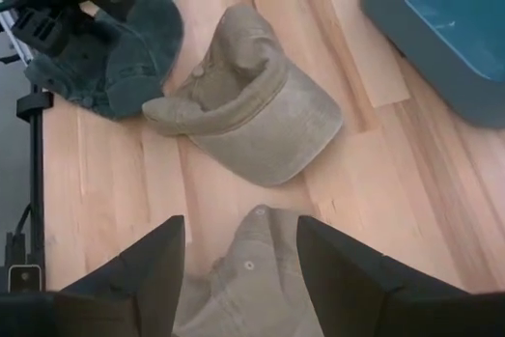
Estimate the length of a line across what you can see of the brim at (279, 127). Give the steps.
Real size ≈ 13.6 cm
Edges: (227, 167), (326, 93)
Size in the image = √((326 - 227)² + (167 - 93)²) = 124 px
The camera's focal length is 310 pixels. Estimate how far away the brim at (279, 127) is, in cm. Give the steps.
Depth = focal length × real size / size in the image = 310 × 13.6 / 124 = 34.0 cm
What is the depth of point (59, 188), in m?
0.42
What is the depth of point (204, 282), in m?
0.32
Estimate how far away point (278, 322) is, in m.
0.27
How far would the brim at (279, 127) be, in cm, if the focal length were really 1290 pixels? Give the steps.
Depth = focal length × real size / size in the image = 1290 × 13.6 / 124 = 141.5 cm
